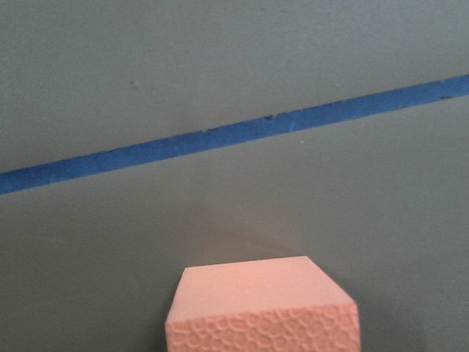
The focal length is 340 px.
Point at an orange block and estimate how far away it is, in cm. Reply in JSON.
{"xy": [271, 304], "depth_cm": 11.0}
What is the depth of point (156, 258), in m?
0.162
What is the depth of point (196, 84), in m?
0.162
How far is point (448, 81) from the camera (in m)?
0.167
